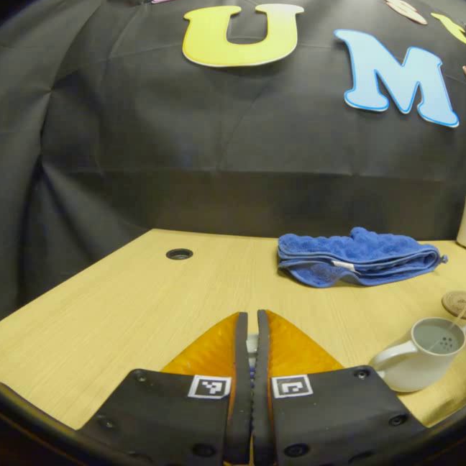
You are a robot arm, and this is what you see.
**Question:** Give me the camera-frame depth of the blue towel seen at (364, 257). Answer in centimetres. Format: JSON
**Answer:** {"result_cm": 39.5}

